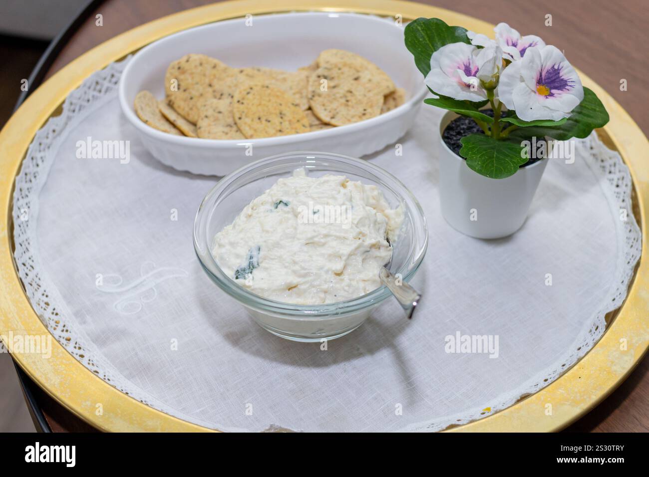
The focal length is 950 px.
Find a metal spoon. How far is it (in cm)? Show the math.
Pixel: (399, 287)
Edges: (385, 239), (413, 312)
Size in the image = √((413 − 385)² + (312 − 239)²) = 78 px
Actual size ≈ 4.0 cm
Distance = focal length × actual size / size in the image = 950 × 4.0 / 78 = 48.7 cm
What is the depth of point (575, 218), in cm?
59.8
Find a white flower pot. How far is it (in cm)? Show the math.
Pixel: (484, 194)
Edges: (439, 172), (526, 216)
Size in the image = √((526 − 439)² + (216 − 172)²) = 97 px
Actual size ≈ 5.9 cm
Distance = focal length × actual size / size in the image = 950 × 5.9 / 97 = 57.8 cm
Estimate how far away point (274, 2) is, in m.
0.725
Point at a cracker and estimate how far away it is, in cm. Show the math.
Pixel: (361, 64)
Edges: (322, 51), (394, 84)
Size in the image = √((394 − 322)² + (84 − 51)²) = 79 px
Actual size ≈ 5.5 cm
Distance = focal length × actual size / size in the image = 950 × 5.5 / 79 = 66.1 cm
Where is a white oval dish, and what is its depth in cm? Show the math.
Pixel: (277, 54)
Edges: (121, 101), (415, 67)
Size in the image = √((415 − 121)² + (101 − 67)²) = 296 px
Actual size ≈ 20.6 cm
Distance = focal length × actual size / size in the image = 950 × 20.6 / 296 = 66.1 cm
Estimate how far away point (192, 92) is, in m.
0.641
